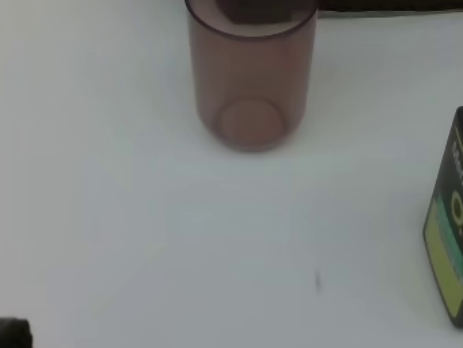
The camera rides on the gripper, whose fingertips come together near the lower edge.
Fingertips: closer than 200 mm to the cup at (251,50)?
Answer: Nope.
